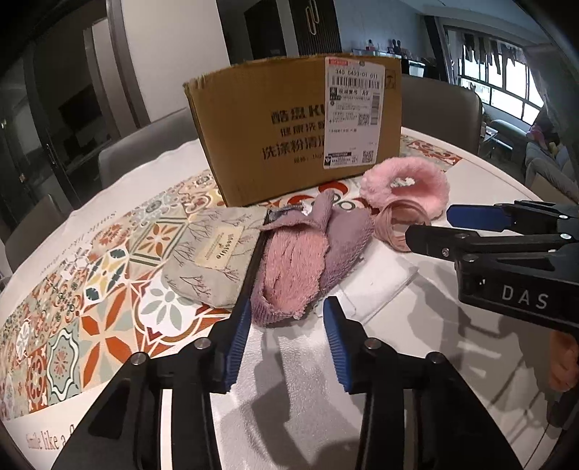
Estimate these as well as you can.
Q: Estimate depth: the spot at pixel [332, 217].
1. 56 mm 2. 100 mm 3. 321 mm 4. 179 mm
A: 4
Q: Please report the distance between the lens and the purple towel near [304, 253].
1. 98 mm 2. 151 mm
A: 2
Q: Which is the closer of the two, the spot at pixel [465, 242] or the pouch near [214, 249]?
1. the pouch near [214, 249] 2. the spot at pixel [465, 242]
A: 2
